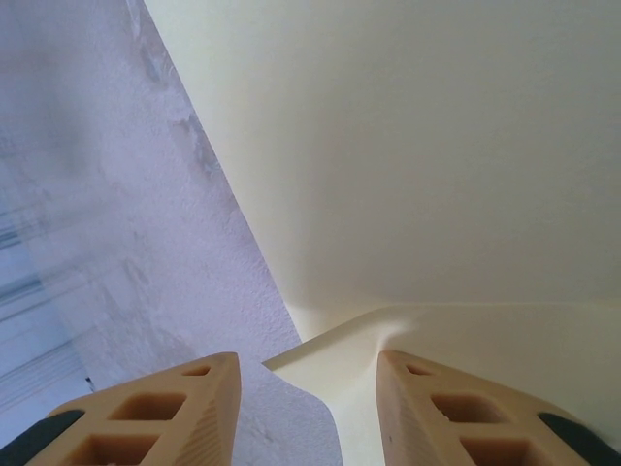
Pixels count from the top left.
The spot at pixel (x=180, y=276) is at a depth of 0.160 meters.
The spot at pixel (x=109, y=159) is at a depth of 0.165 meters.
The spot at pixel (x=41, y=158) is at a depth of 0.249 meters.
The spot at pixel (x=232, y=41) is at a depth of 0.085 meters.
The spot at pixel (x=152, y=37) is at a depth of 0.106 meters.
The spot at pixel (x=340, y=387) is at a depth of 0.099 meters.
